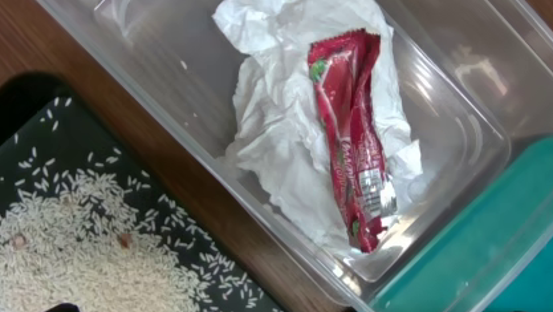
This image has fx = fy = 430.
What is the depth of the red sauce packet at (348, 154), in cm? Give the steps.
Real size ≈ 13.3 cm
Edges: (343, 34), (353, 245)
Apparent size = sqrt((353 - 343)^2 + (245 - 34)^2) = 211 px
Depth = focal length * real size / apparent size = 430 * 13.3 / 211 = 27.1 cm
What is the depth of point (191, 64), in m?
0.314
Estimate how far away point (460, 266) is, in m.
0.332
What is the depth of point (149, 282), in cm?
31.2
